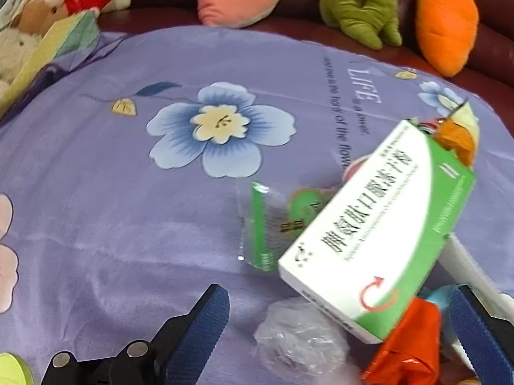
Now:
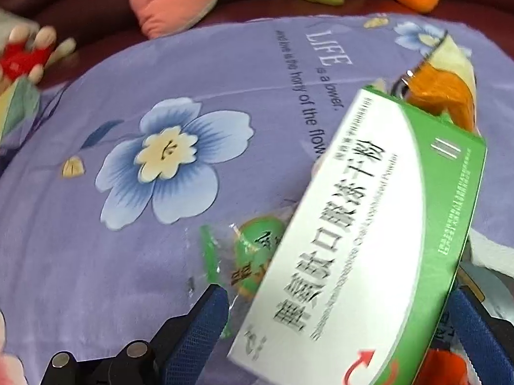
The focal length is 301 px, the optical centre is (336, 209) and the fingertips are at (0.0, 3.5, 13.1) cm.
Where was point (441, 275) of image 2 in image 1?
[433, 244]
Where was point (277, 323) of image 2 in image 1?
[323, 244]
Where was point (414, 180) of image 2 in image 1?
[426, 183]
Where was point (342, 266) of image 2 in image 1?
[373, 219]
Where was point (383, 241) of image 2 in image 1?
[401, 212]
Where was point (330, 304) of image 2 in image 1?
[361, 240]
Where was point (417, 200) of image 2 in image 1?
[425, 195]
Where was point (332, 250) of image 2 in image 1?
[369, 208]
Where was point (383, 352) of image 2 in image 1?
[389, 282]
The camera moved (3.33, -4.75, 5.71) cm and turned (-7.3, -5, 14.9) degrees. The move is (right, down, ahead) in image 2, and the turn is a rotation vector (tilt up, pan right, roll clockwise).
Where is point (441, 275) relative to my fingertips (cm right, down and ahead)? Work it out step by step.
In image 1: (433, 244)
Lens distortion: small
Without the rotation = (433, 244) rotated by (7.3, 5, -14.9) degrees = (463, 176)
Parallax in y = 176 - 275 = -99 px
Pixels from centre = 176 - 209 = -33 px
Depth = (focal length × move down - pixels from centre × move ahead) / parallax = (301 × (-4.75) - (-33) × 5.71) / (-99) = (-1429.75 - (-188.43)) / (-99) = -1241.32 / (-99) = 12.5 cm
Right of the camera ≈ 4.6 cm
Down from the camera ≈ 2.9 cm
Offset = (right, down, depth) - fingertips = (4.6, 2.9, 12.5) - (0.0, 3.5, 13.1) = (4.6, -0.6, -0.6) cm
Between the fingers? maybe
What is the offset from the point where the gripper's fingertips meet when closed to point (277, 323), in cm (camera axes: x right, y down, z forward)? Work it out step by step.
In image 1: (323, 244)
Lens distortion: small
Without the rotation = (323, 244) rotated by (7.3, 5, -14.9) degrees = (353, 205)
Parallax in y = 205 - 323 = -118 px
Pixels from centre = 205 - 209 = -4 px
Depth = (focal length × move down - pixels from centre × move ahead) / parallax = (301 × (-4.75) - (-4) × 5.71) / (-118) = (-1429.75 - (-22.84)) / (-118) = -1406.91 / (-118) = 11.9 cm
Right of the camera ≈ -2.5 cm
Down from the camera ≈ 4.8 cm
Offset = (right, down, depth) - fingertips = (-2.5, 4.8, 11.9) - (0.0, 3.5, 13.1) = (-2.5, 1.3, -1.2) cm
Between the fingers? maybe
